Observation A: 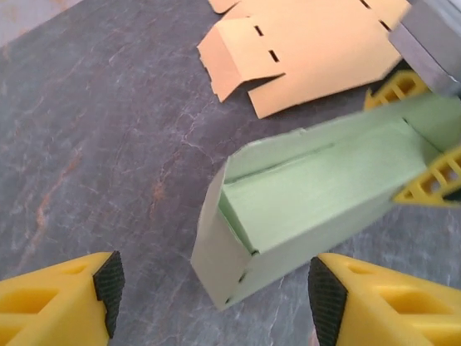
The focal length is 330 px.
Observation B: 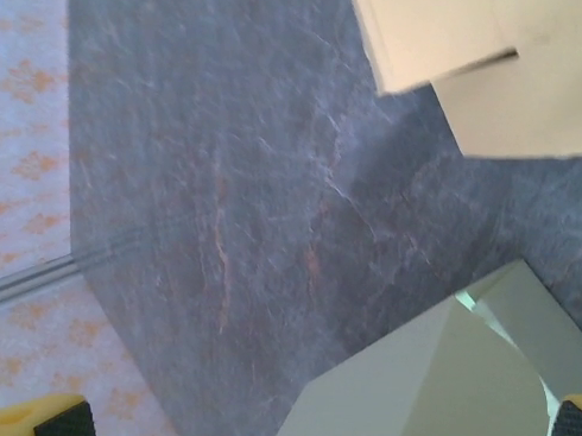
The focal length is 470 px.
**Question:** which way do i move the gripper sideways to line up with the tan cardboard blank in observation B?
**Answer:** right

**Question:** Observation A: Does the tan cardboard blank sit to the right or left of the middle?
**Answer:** right

